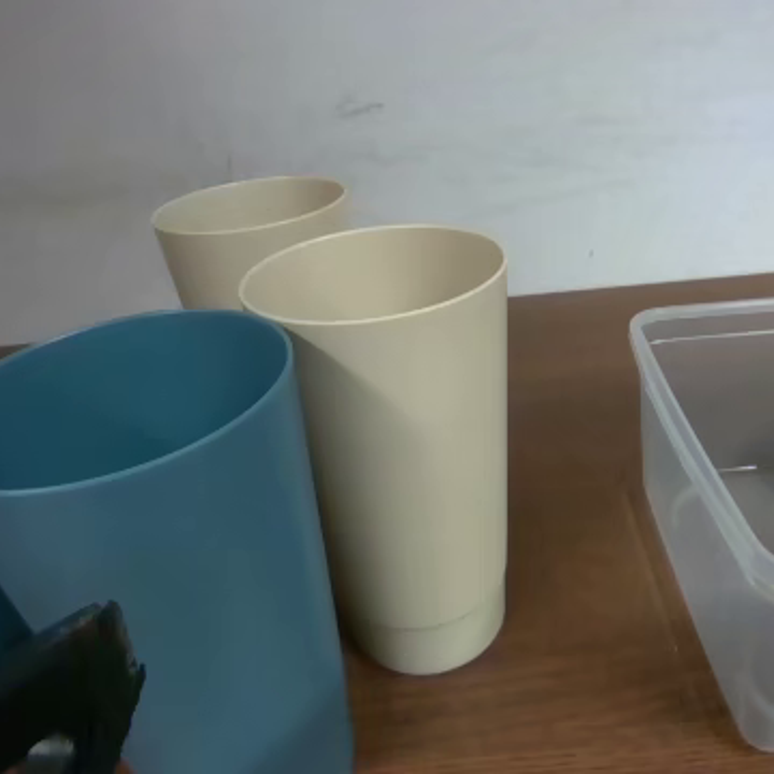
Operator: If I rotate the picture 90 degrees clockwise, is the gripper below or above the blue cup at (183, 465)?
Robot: Below.
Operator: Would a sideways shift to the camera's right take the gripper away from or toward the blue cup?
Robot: Away from.
